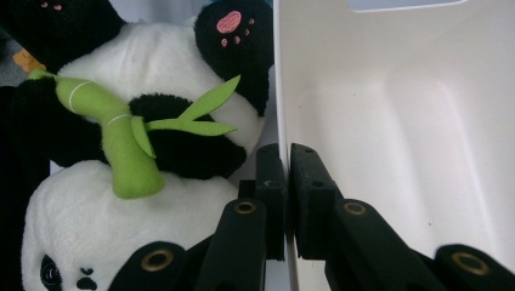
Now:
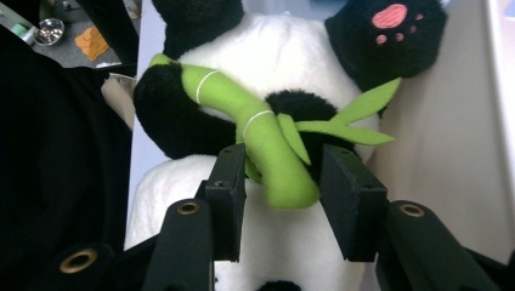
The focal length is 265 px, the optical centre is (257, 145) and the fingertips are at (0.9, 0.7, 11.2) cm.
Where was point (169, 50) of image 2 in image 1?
[49, 64]
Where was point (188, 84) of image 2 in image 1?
[62, 96]
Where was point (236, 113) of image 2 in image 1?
[101, 119]
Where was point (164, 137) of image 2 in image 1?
[48, 148]
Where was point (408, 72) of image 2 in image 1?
[253, 68]
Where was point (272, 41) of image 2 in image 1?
[140, 50]
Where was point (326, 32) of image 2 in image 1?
[194, 37]
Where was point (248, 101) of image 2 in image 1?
[112, 107]
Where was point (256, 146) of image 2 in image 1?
[107, 146]
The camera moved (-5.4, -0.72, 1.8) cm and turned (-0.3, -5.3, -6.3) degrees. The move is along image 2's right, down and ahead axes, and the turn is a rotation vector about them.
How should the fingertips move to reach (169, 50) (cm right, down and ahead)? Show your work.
In image 1: (49, 64)
Lens distortion: small
Without the rotation = (49, 64) rotated by (0.3, 5.3, 6.3) degrees = (95, 48)
Shift in x = 95 - 169 = -74 px
Pixels from centre = 95 - 257 = -162 px
Depth = (focal length × move right - pixels from centre × move ahead) / shift = (265 × (-5.4) - (-162) × 1.8) / (-74) = (-1431 - (-291.6)) / (-74) = -1139.4 / (-74) = 15.4 cm
Right of the camera = (x - centre x) × depth / focal length = (169 - 257) × 15.4 / 265 = -5.1 cm
Down from the camera = (y - centre y) × depth / focal length = (50 - 145) × 15.4 / 265 = -5.5 cm
From the fingertips = (right, down, depth) - fingertips = (-5.1, -5.5, 15.4) - (0.9, 0.7, 11.2) = (-6.0, -6.2, 4.2) cm
If I closed now, would that point be between the fingertips? no
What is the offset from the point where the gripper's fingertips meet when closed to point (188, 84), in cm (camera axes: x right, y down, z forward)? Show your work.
In image 1: (62, 96)
Lens distortion: small
Without the rotation = (62, 96) rotated by (0.3, 5.3, 6.3) degrees = (103, 79)
Shift in x = 103 - 188 = -85 px
Pixels from centre = 103 - 257 = -154 px
Depth = (focal length × move right - pixels from centre × move ahead) / shift = (265 × (-5.4) - (-154) × 1.8) / (-85) = (-1431 - (-277.2)) / (-85) = -1153.8 / (-85) = 13.6 cm
Right of the camera = (x - centre x) × depth / focal length = (188 - 257) × 13.6 / 265 = -3.5 cm
Down from the camera = (y - centre y) × depth / focal length = (84 - 145) × 13.6 / 265 = -3.1 cm
From the fingertips = (right, down, depth) - fingertips = (-3.5, -3.1, 13.6) - (0.9, 0.7, 11.2) = (-4.4, -3.8, 2.4) cm
If I closed now, would that point be between the fingertips? no
